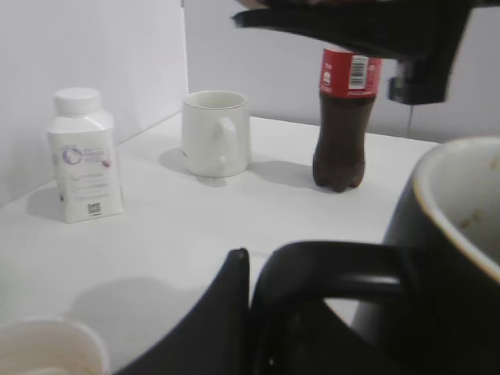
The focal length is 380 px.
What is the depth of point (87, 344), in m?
0.160
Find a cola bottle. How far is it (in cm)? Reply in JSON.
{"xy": [344, 126], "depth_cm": 42.6}
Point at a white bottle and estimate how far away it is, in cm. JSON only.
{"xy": [82, 156], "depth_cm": 36.0}
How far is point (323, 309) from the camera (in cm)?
8.2
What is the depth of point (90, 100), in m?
0.358
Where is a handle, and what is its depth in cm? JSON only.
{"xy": [336, 262], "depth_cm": 7.6}
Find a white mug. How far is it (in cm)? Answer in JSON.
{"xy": [216, 133], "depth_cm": 44.9}
